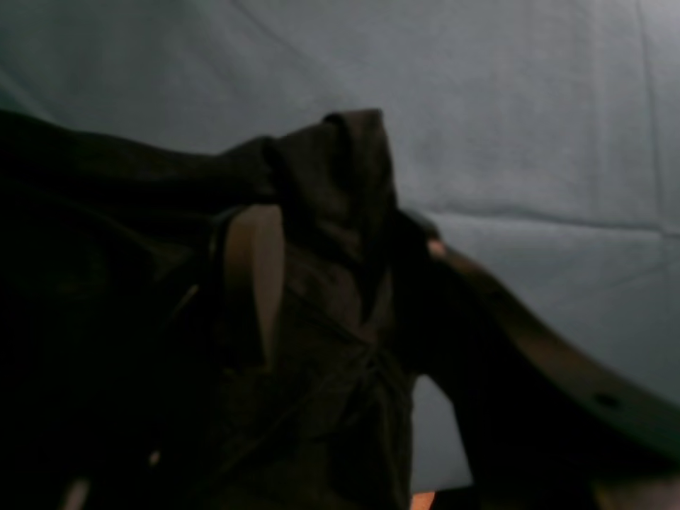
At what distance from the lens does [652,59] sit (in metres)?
0.35

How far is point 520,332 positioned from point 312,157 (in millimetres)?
154

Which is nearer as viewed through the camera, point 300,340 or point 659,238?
point 300,340

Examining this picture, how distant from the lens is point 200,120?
0.22 m

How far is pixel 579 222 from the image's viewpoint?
29.4cm

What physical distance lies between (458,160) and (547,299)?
0.12 meters

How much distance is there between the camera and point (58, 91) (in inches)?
7.77

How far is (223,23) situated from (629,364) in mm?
363

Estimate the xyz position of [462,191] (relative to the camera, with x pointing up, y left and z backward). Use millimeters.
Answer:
(43, -83, -265)

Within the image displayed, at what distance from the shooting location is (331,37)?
0.826 ft

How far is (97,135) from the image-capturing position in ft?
0.65

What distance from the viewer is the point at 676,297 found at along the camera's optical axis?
0.31 metres

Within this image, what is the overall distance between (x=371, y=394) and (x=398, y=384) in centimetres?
2.8

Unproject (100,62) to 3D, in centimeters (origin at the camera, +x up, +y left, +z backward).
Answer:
(10.3, 12.8, -20.5)

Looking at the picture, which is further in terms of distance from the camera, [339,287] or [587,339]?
[587,339]

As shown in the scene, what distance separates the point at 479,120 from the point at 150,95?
0.21 metres

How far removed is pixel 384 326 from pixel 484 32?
0.24 meters

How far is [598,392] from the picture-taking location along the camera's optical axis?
56 mm

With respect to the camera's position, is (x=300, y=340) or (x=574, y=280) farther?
(x=574, y=280)

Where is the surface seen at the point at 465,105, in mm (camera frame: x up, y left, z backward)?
(106, -89, -278)

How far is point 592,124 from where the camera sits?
0.32 m
